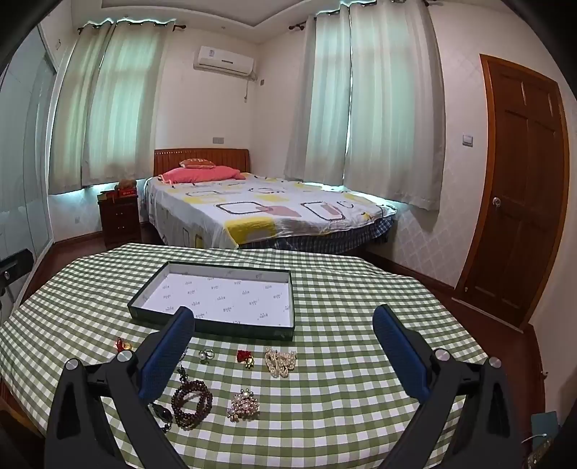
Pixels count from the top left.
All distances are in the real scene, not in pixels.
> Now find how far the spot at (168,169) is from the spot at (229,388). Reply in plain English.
roughly 2.66 metres
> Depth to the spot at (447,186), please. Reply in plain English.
It's roughly 1.27 metres from the lens.
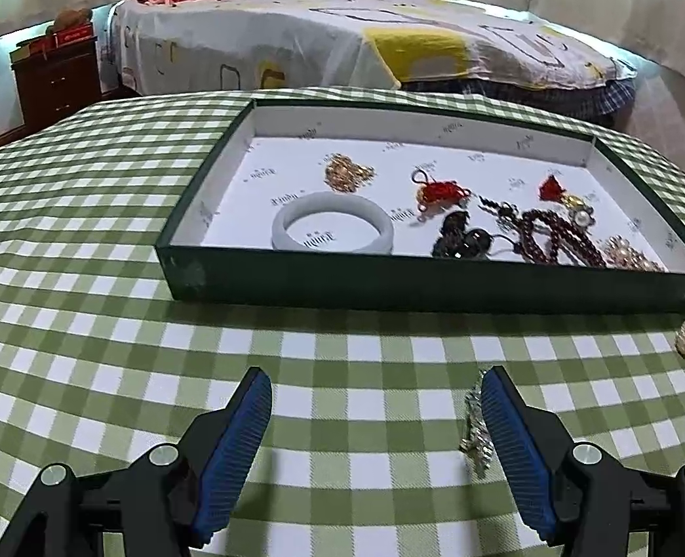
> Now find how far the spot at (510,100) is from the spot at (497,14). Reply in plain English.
roughly 1.21 metres
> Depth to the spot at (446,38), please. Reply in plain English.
It's roughly 0.57 metres from the lens.
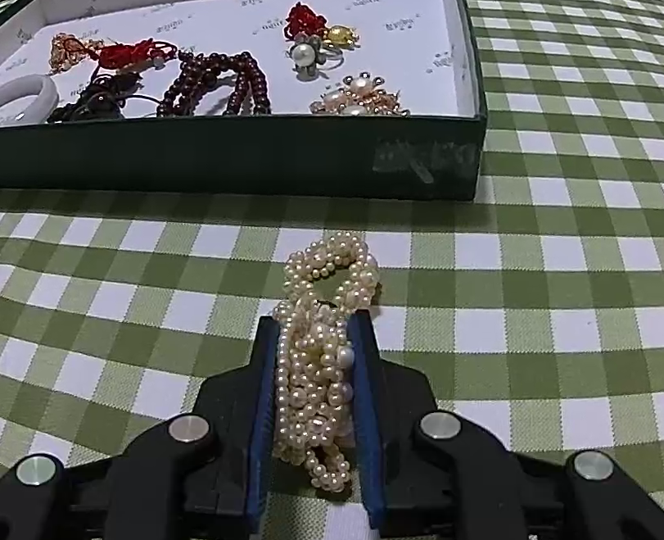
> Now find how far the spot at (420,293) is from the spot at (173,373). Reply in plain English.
roughly 0.08 metres
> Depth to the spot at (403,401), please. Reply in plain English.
It's roughly 0.09 metres from the lens.
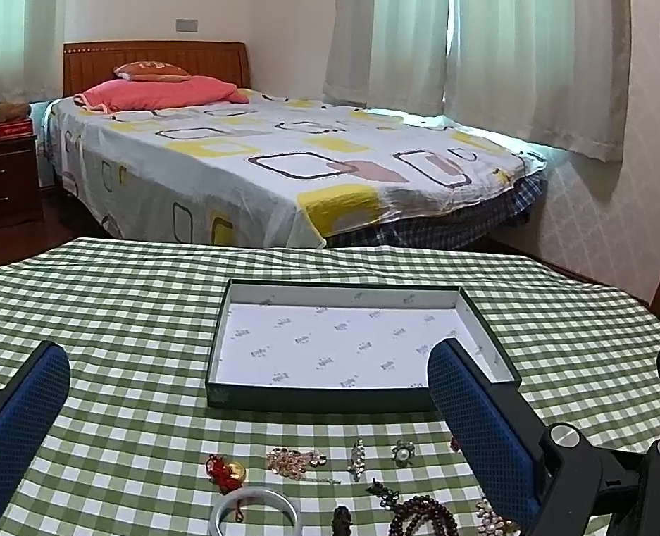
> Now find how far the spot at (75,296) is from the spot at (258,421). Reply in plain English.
roughly 0.34 metres
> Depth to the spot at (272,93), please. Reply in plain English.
It's roughly 2.85 metres from the lens.
